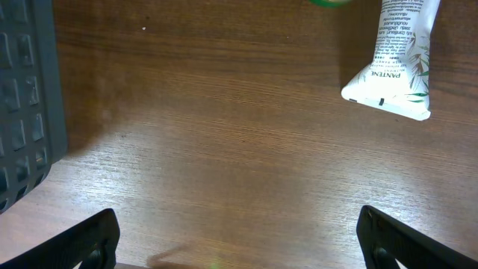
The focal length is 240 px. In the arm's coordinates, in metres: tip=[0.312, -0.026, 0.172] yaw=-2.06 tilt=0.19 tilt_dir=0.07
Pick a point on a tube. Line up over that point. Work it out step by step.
Tube: at (389, 86)
Spot straight below the gripper: (255, 117)
Gap right in the image ~ 0.114 m
Gap up in the image ~ 0.043 m
Image right, in the arm's axes = (cos(yaw), sin(yaw)) = (cos(-2.06), sin(-2.06)) = (-0.470, -0.883)
Image up, in the arm's axes = (-sin(yaw), cos(yaw)) = (0.883, -0.470)
Move = gap right * image right + gap up * image up = 0.114 * (-0.470, -0.883) + 0.043 * (0.883, -0.470) = (-0.016, -0.121) m
New position = tip + move = (0.312, -0.026) + (-0.016, -0.121) = (0.296, -0.147) m
Distance to move = sqrt((-0.016)**2 + (-0.121)**2) = 0.122 m
Lined up to begin with (within 0.02 m)? 0.122 >= 0.02, so no
